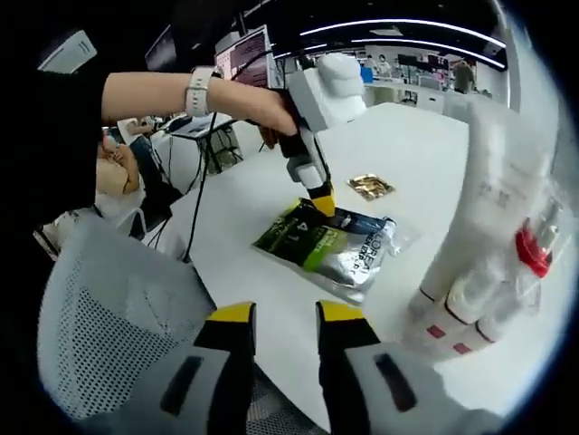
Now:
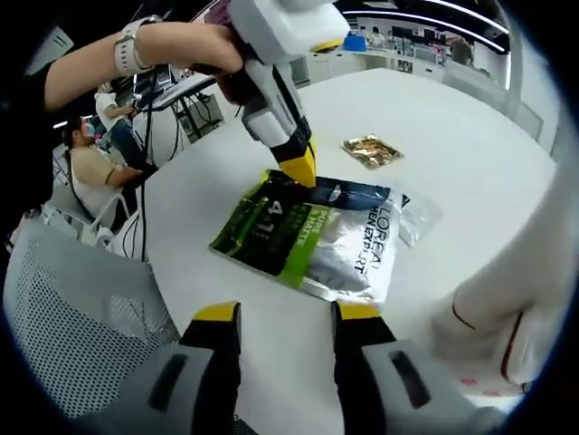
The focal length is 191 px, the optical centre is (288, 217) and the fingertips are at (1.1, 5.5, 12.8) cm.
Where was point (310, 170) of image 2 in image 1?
[333, 205]
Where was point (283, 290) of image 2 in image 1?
[302, 280]
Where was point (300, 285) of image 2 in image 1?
[314, 277]
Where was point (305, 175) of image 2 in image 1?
[329, 208]
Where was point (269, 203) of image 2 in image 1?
[298, 222]
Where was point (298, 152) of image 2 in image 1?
[326, 192]
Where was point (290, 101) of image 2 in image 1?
[320, 155]
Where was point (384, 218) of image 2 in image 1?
[377, 242]
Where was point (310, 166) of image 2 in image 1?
[333, 201]
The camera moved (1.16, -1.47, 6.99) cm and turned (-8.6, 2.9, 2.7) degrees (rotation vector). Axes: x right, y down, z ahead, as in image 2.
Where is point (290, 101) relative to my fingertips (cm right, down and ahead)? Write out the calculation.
Same point in image 1: (320, 155)
Lens distortion: too large to triangulate
Depth ≈ 16.0 cm
Right of the camera ≈ 0.3 cm
Down from the camera ≈ -11.1 cm
Offset = (right, down, depth) − fingertips = (0.3, -11.1, 16.0) − (1.1, 5.5, 12.8) = (-0.8, -16.6, 3.2) cm
Between the fingers? no
